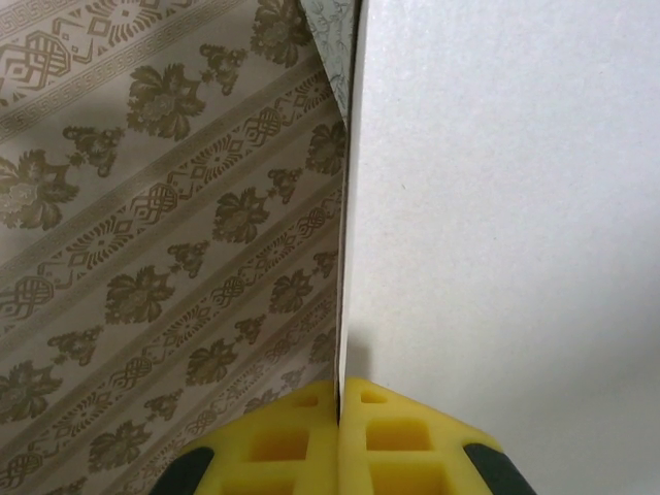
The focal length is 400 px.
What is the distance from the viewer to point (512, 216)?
0.14 m

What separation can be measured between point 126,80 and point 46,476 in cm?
41.5

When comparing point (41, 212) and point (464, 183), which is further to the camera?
point (41, 212)

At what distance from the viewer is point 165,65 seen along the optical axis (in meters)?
0.34

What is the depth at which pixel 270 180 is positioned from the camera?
0.46 meters

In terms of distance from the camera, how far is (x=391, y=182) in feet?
0.43

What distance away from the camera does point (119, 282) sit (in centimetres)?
39.3

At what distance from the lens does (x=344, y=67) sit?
0.40 m

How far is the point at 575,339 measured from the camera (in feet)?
0.53

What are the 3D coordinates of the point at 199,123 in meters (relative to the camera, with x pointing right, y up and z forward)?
(-0.127, 0.118, 0.382)

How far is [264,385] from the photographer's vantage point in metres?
0.58

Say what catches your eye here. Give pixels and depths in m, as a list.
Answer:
- paper box [506,207]: 0.137 m

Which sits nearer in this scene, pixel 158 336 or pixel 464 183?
pixel 464 183

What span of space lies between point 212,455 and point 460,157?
0.363ft

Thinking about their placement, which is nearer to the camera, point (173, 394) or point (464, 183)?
point (464, 183)

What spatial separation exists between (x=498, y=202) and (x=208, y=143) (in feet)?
1.07

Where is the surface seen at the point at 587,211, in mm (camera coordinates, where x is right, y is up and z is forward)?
(90, 13, 142)

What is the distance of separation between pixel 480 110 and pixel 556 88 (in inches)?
1.01
